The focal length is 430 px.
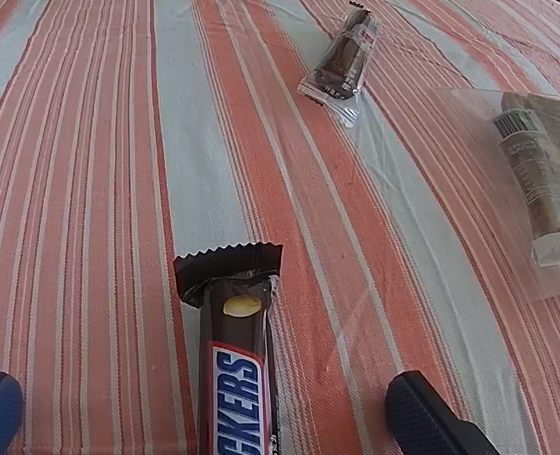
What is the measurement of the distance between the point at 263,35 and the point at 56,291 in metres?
0.198

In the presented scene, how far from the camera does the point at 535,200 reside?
164 millimetres

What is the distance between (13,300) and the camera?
117 millimetres

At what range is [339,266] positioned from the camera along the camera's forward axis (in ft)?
0.476

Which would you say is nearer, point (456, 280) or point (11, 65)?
point (456, 280)

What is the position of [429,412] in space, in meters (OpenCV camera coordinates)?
(0.037, 0.042, 0.090)

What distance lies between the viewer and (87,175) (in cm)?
15.6

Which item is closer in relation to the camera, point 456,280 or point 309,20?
point 456,280

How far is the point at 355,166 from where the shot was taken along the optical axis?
7.02 inches

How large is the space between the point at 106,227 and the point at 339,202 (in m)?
0.086

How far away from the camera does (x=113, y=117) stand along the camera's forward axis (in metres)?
0.180

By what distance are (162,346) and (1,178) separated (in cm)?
10.3

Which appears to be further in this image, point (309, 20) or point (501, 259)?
point (309, 20)

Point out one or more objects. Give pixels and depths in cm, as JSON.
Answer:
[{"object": "orange-striped tablecloth", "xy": [92, 123], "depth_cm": 17.6}, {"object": "cake bag", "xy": [558, 172], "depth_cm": 17.0}, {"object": "stick", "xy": [342, 57], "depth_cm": 21.3}]

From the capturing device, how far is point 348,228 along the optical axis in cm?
15.6

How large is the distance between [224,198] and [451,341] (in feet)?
0.311

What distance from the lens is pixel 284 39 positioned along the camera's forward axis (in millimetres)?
248

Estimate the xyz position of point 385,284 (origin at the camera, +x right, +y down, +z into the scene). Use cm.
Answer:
(3.6, 1.9, 14.3)
